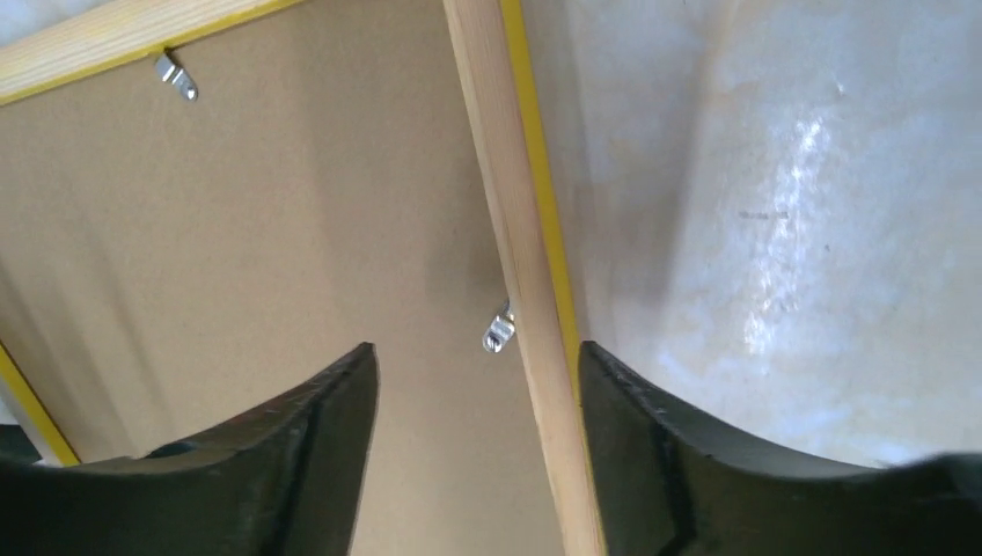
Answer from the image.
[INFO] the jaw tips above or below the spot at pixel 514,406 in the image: above
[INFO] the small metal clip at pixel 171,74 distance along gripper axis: 9.1 centimetres
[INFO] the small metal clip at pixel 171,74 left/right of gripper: left
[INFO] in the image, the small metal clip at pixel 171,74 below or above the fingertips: above
